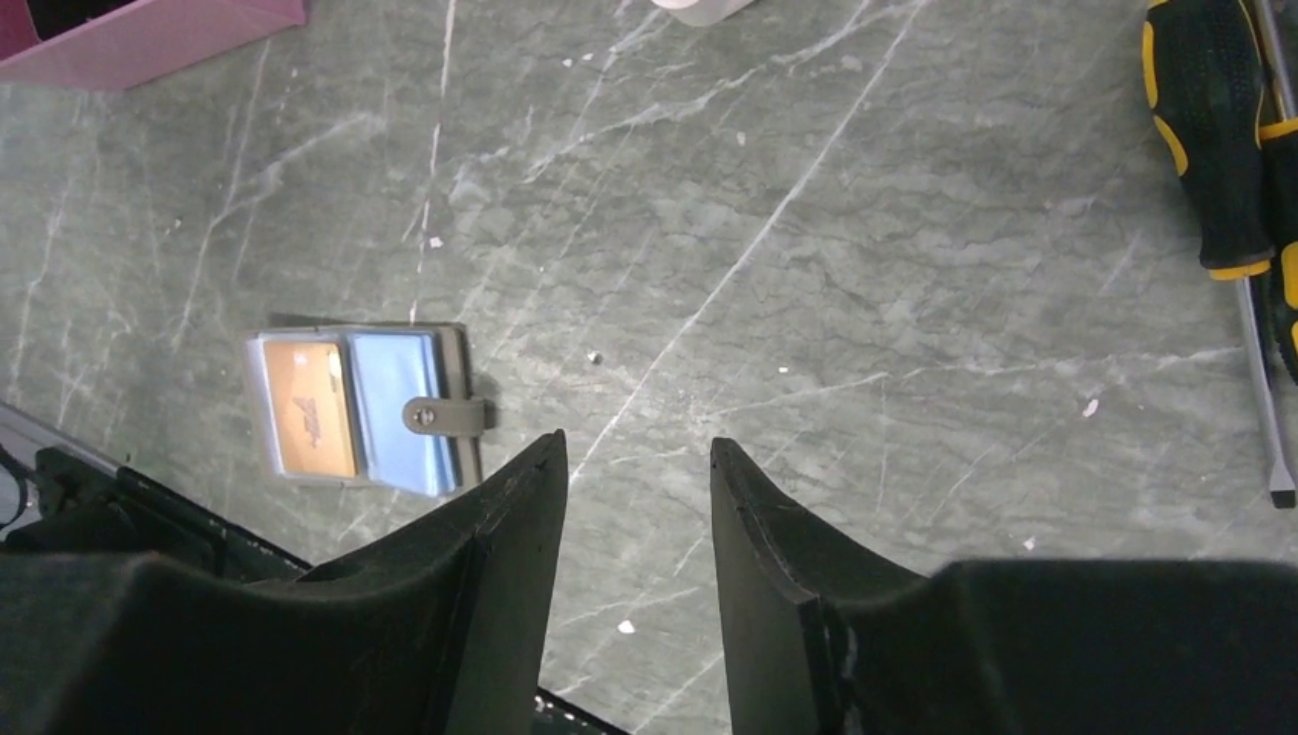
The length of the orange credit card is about 8.4 centimetres.
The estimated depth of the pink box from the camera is 36.1 centimetres.
